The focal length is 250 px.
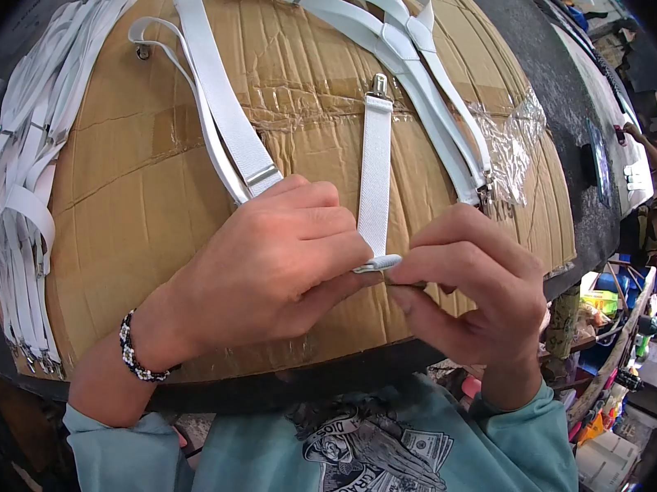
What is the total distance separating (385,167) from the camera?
0.660 feet

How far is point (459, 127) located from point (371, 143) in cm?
10.8

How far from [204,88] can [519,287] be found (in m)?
0.26

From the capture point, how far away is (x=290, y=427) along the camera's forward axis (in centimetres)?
21.6

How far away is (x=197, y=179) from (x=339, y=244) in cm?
13.9

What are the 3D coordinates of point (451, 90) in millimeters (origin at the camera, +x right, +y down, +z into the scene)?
(131, -167, 207)

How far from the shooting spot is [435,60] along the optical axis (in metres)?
0.20

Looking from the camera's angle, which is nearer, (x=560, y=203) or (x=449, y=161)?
(x=449, y=161)

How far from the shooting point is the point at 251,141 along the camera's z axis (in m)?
0.18

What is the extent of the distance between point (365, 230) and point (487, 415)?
0.886 feet

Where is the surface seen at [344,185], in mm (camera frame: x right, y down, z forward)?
(13, -49, 200)

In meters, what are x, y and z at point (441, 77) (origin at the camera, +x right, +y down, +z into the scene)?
(0.121, -0.181, 0.206)

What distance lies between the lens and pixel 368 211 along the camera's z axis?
199 millimetres

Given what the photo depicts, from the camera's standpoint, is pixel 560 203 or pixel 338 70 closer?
pixel 338 70

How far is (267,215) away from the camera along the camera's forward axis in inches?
4.30

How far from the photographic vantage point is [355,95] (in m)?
0.20

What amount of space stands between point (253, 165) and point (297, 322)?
118mm

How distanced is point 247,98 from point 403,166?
0.15 m

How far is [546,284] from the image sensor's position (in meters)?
0.24

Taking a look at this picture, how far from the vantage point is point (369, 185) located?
0.650 feet
